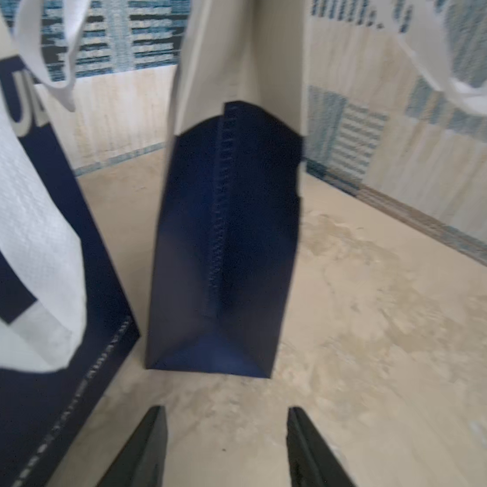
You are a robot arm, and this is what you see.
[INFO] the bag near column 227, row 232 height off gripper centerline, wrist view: 28 mm up
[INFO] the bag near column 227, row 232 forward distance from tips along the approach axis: 80 mm
